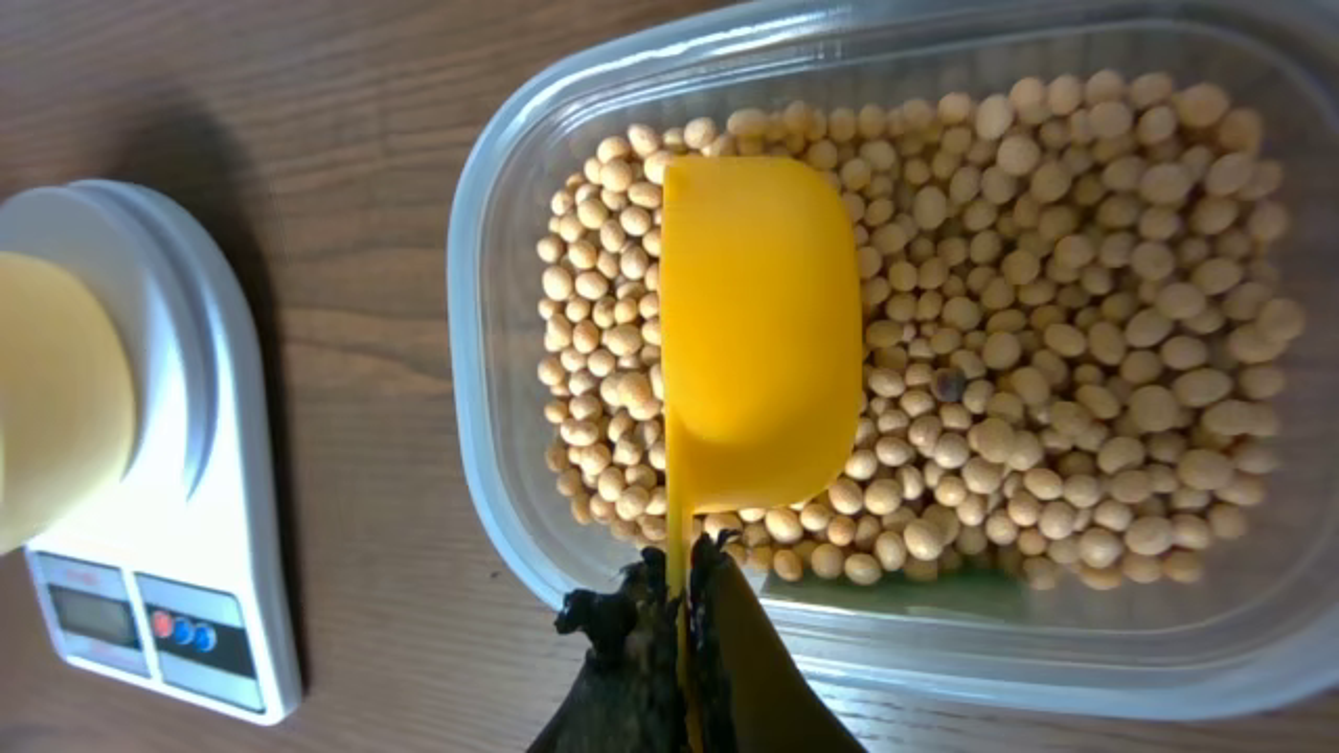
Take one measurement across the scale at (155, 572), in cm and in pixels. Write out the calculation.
Real span: about 21.8 cm
Edges: (109, 182), (172, 695)
Apparent span = sqrt((172 - 109)^2 + (695 - 182)^2) = 517 px
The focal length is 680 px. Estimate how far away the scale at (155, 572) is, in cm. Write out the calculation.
Depth = focal length * real span / apparent span = 680 * 21.8 / 517 = 28.7 cm
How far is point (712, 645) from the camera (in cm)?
7.1
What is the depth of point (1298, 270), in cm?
10.6
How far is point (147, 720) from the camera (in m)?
0.331
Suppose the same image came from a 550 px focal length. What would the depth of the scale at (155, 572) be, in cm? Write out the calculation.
Depth = focal length * real span / apparent span = 550 * 21.8 / 517 = 23.2 cm
